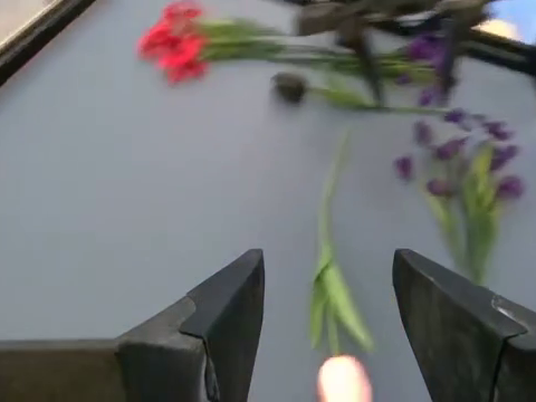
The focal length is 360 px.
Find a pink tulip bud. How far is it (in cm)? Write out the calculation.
Position in the image: (343, 379)
Opposite edges: (317, 378), (369, 378)
Apparent size = 369 - 317 = 52 px
Actual size ≈ 4.2 cm
Depth = focal length * actual size / apparent size = 360 * 4.2 / 52 = 29.1 cm
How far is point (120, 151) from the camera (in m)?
0.386
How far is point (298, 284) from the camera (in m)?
0.343
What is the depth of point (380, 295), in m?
0.353
